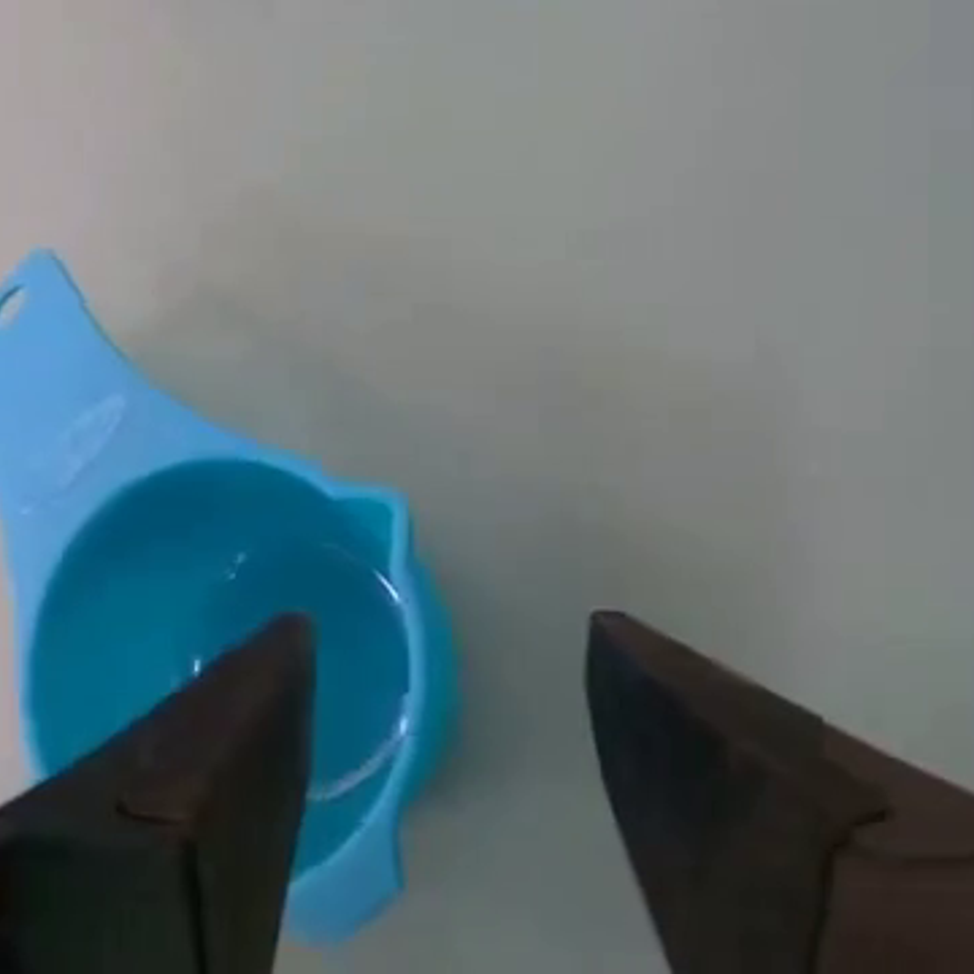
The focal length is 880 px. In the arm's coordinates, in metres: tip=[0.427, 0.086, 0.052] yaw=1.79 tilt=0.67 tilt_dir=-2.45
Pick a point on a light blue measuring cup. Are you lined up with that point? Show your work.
Light blue measuring cup: pixel (188, 637)
Going straight down, the gripper lands at: (519, 664)
Error right in the image ≈ -0.061 m
Error up in the image ≈ 0.006 m
Image right, in the arm's axes = (cos(yaw), sin(yaw)) = (cos(1.79), sin(1.79)) = (-0.217, 0.976)
Image up, in the arm's axes = (-sin(yaw), cos(yaw)) = (-0.976, -0.217)
Move = error right × image right + error up × image up = -0.061 × (-0.217, 0.976) + 0.006 × (-0.976, -0.217) = (0.007, -0.061) m
New position = tip + move = (0.427, 0.086) + (0.007, -0.061) = (0.434, 0.025) m
Distance to move = √(0.007² + (-0.061)²) = 0.061 m
Lined up (within 0.02 m)? 0.061 ≥ 0.02, so no
